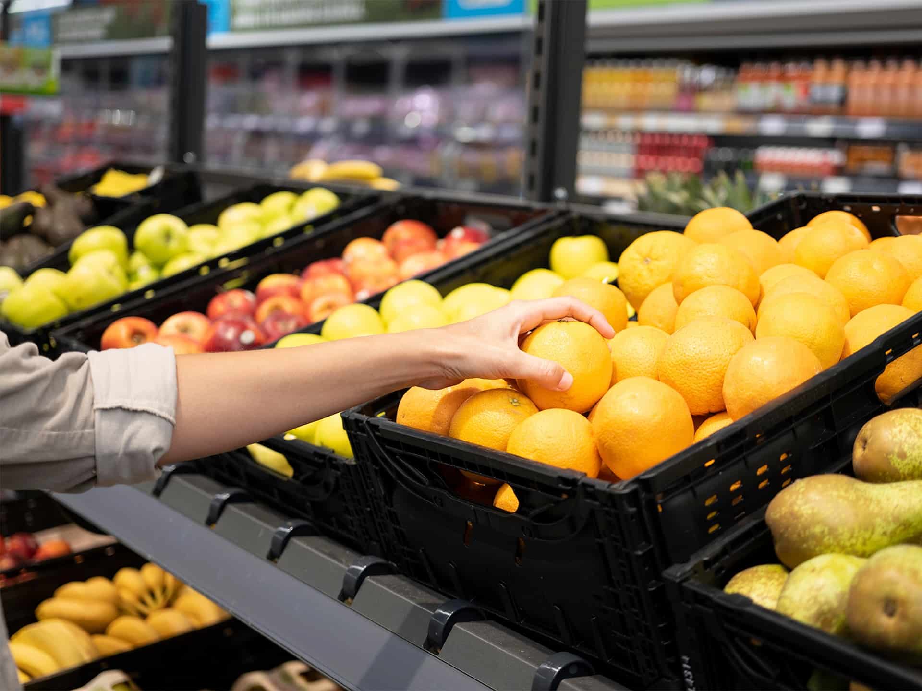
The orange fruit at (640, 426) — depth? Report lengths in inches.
Around 42.6 inches.

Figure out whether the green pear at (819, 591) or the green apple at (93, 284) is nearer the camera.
The green pear sits closer.

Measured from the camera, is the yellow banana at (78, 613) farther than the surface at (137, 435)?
Yes.

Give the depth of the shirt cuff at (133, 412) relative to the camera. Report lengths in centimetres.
The depth is 104.6 centimetres.

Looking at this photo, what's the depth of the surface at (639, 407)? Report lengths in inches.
That's 42.8 inches.

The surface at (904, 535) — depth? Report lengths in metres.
Maybe 1.006 metres.

